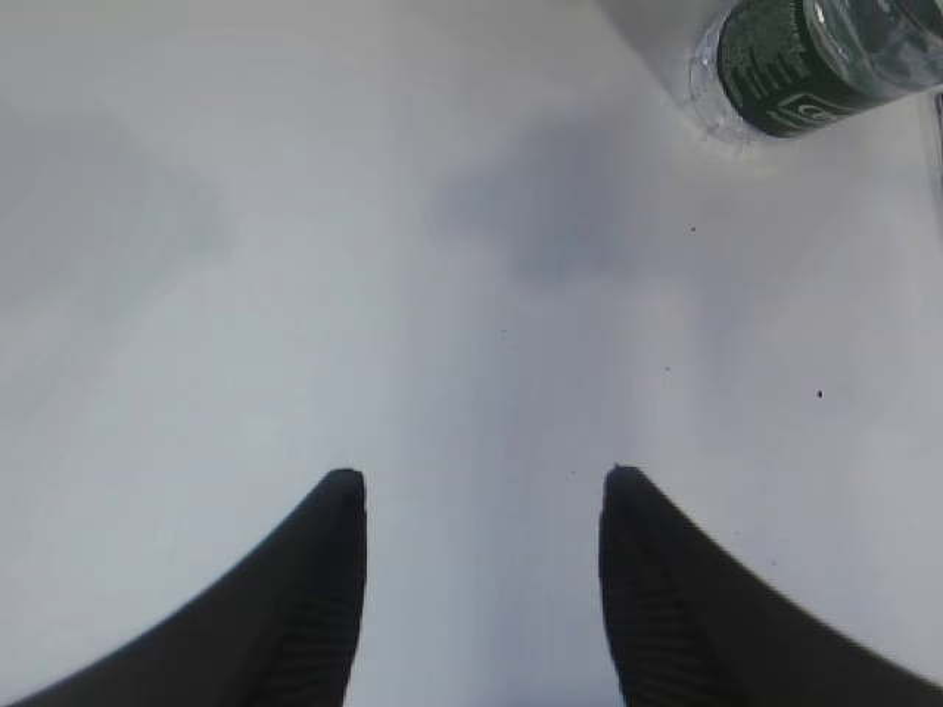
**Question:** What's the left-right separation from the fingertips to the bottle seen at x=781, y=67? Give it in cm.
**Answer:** right 10.2

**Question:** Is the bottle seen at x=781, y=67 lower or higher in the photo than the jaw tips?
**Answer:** higher

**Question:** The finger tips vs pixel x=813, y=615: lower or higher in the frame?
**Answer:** higher

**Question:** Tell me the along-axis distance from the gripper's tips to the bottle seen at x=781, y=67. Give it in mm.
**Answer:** 165

